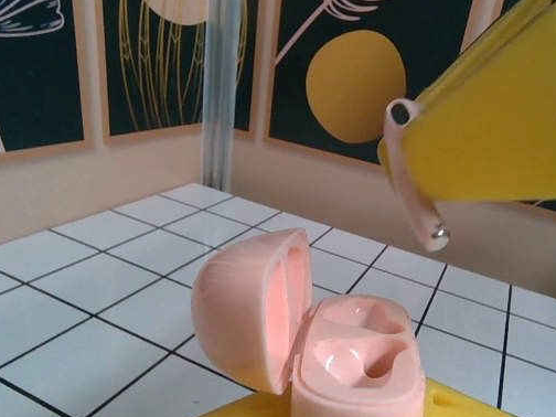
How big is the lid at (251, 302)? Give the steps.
Actual span ≈ 2.7 cm
Edge pixels: (251, 238), (251, 387)
Span in pixels = 387 − 238 = 149 px
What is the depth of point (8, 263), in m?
0.498
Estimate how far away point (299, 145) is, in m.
0.799
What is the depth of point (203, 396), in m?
0.372
